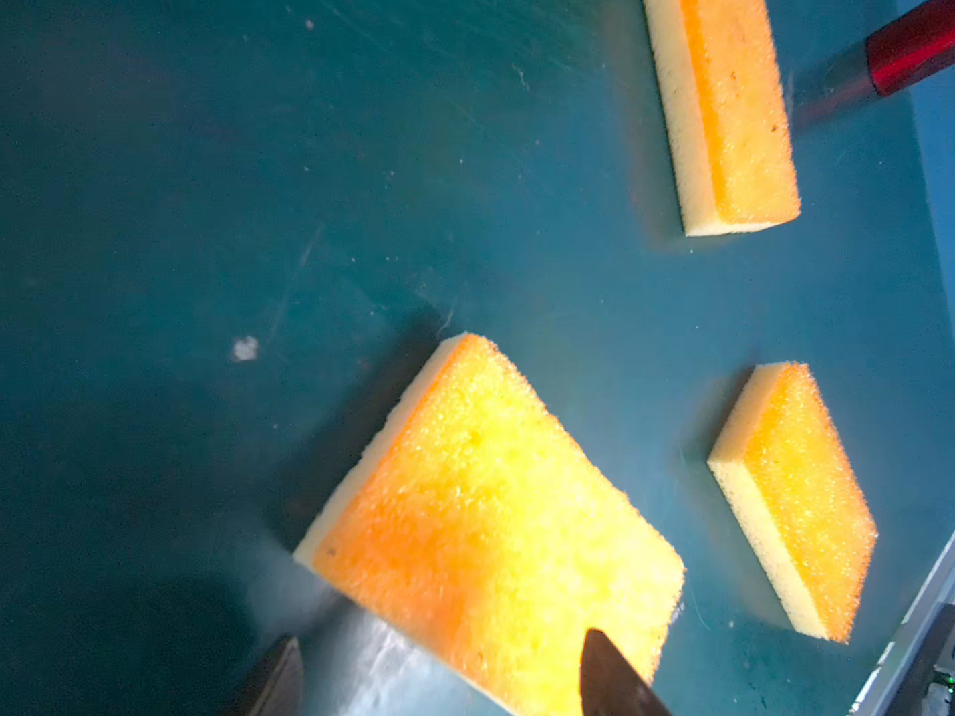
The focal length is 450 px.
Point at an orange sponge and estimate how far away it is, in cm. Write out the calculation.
Pixel: (473, 531)
Opposite edges: (440, 658), (585, 456)
Span in the image = √((585 - 440)² + (658 - 456)²) = 249 px
Real span ≈ 6.3 cm
Depth = focal length · real span / span in the image = 450 · 6.3 / 249 = 11.4 cm
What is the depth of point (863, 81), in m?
0.338
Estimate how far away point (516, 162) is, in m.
0.154
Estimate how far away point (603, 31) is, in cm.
18.3
